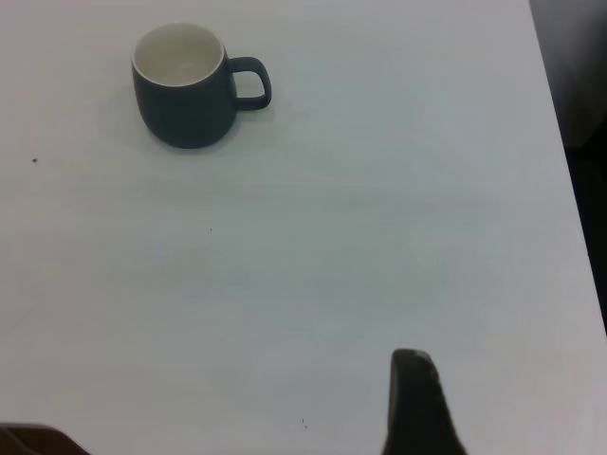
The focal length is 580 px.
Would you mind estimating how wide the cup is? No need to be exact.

Roughly 10 cm

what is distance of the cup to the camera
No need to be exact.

Roughly 50 cm

